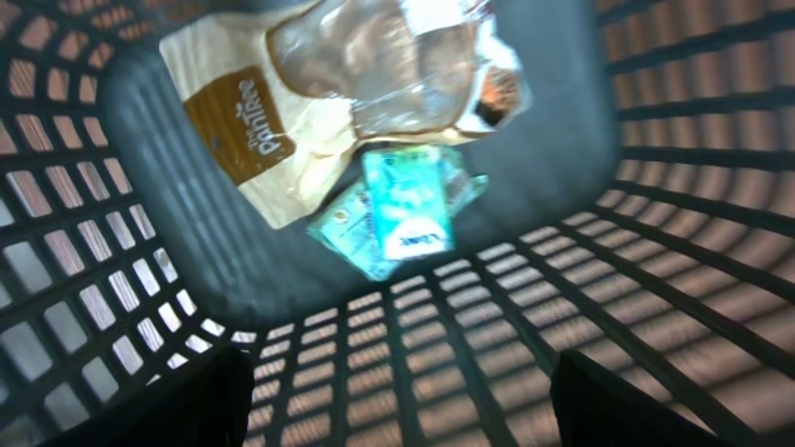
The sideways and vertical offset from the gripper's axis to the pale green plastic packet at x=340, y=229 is 4 centimeters left and 6 centimeters down.
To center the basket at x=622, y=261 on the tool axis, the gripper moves 14 centimeters right and 5 centimeters down.
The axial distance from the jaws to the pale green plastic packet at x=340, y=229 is 19 centimeters.
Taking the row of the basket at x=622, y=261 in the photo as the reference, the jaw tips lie below it.
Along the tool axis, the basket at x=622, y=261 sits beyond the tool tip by 14 centimeters.
